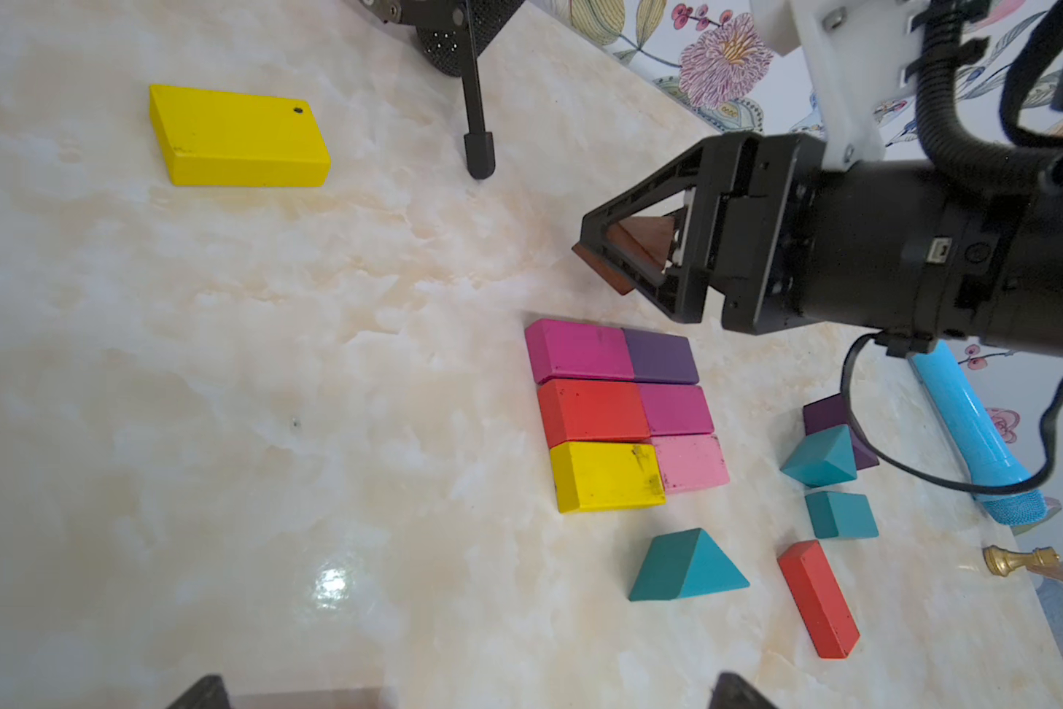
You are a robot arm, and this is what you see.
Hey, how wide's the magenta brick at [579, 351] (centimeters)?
Just about 3 centimeters.
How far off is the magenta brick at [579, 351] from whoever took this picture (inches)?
Around 10 inches.
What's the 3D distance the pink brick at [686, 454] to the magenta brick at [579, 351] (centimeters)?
8 centimeters
